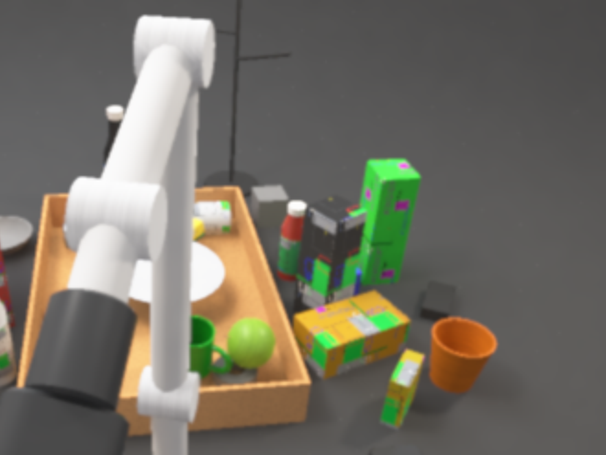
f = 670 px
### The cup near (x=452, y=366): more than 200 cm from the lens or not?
no

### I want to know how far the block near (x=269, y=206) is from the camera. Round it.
Looks like 142 cm.

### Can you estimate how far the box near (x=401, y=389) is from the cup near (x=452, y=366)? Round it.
Around 12 cm, point to point.

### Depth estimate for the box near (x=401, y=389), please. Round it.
Depth: 94 cm.

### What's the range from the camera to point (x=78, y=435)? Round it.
Depth: 38 cm.

